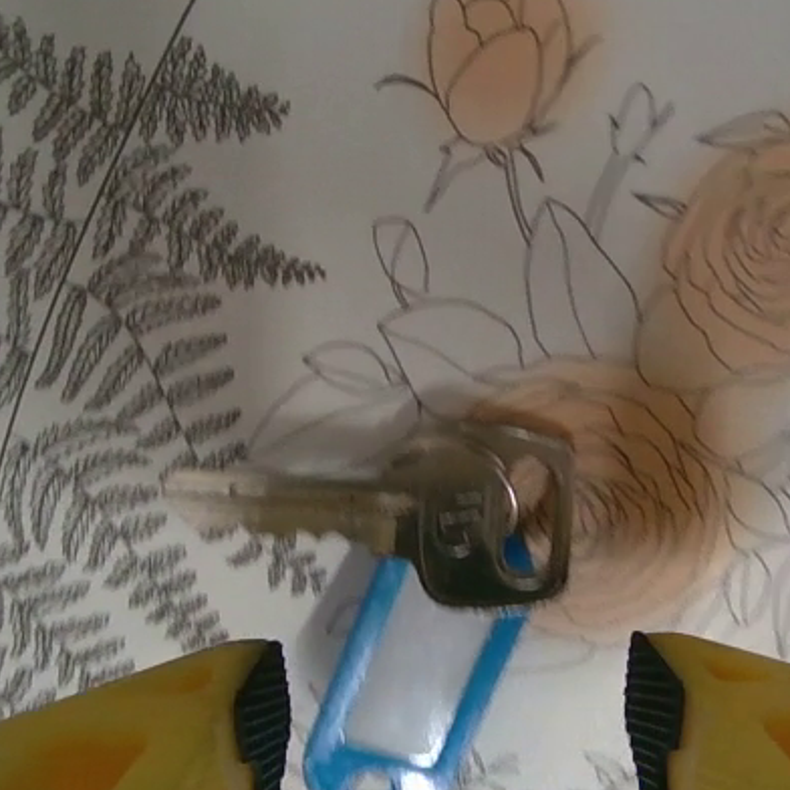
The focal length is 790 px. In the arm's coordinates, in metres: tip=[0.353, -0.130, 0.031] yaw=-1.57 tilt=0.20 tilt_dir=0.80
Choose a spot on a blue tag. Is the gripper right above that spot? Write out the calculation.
Blue tag: at (400, 698)
Where the gripper would land: (465, 629)
Gap right in the image ~ -0.011 m
Gap up in the image ~ -0.019 m
Image right, in the arm's axes = (cos(yaw), sin(yaw)) = (cos(-1.57), sin(-1.57)) = (0.001, -1.000)
Image up, in the arm's axes = (-sin(yaw), cos(yaw)) = (1.000, 0.001)
Move = gap right * image right + gap up * image up = -0.011 * (0.001, -1.000) + (-0.019) * (1.000, 0.001) = (-0.019, 0.011) m
New position = tip + move = (0.353, -0.130) + (-0.019, 0.011) = (0.334, -0.119) m
Length of the move = sqrt((-0.019)**2 + 0.011**2) = 0.022 m
Lined up (within 0.02 m)? 0.022 >= 0.02, so no
